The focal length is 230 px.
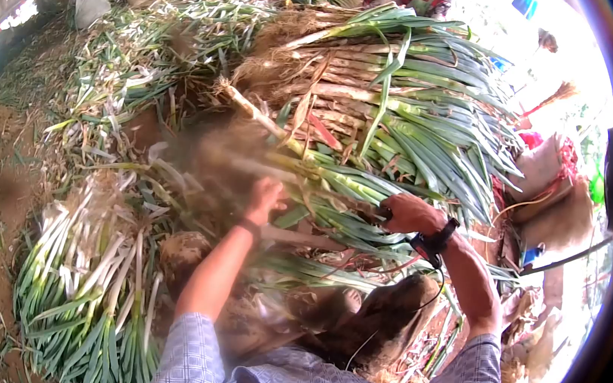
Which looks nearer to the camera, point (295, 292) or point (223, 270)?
point (223, 270)

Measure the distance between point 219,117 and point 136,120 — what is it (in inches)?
18.15

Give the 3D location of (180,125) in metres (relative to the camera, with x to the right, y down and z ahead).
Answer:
(-0.581, -0.308, 0.932)

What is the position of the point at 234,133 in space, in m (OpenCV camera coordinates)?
(-0.206, -0.168, 0.634)

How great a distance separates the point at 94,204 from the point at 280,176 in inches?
29.53

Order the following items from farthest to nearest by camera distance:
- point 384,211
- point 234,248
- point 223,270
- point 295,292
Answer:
point 295,292 > point 384,211 > point 234,248 > point 223,270

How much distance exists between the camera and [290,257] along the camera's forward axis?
819 millimetres

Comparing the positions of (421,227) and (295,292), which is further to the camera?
(295,292)

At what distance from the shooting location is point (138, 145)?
86.4 cm

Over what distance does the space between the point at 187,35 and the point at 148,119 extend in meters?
0.604

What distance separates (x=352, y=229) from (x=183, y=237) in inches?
16.13

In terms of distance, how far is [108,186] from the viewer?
2.255 ft

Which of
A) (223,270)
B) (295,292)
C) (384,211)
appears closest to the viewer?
(223,270)

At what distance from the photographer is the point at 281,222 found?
624mm

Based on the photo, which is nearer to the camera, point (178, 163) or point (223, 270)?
point (223, 270)

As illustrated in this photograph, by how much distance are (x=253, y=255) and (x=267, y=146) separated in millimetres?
392

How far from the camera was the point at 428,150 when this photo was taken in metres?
0.555

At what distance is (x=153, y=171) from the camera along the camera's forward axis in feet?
2.764

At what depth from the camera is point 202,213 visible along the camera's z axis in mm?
820

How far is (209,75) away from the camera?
1.069 meters

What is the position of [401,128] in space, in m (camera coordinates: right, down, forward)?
(0.259, -0.164, 0.566)

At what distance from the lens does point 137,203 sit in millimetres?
781

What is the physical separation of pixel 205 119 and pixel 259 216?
72.8 centimetres
